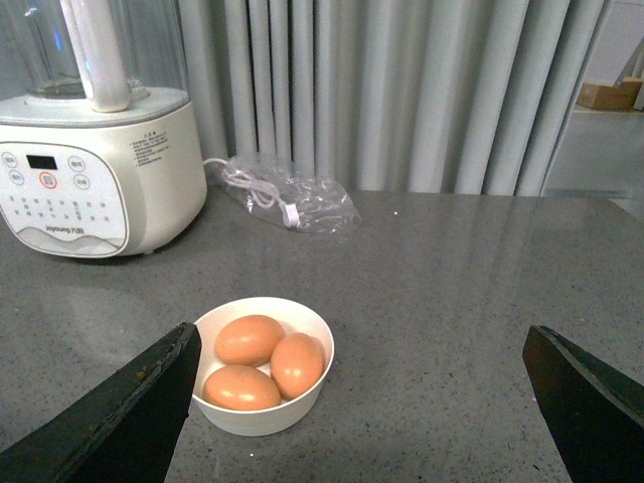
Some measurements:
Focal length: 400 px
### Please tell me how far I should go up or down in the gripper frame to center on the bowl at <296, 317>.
down: 157 mm

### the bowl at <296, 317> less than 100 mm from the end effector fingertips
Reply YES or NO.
NO

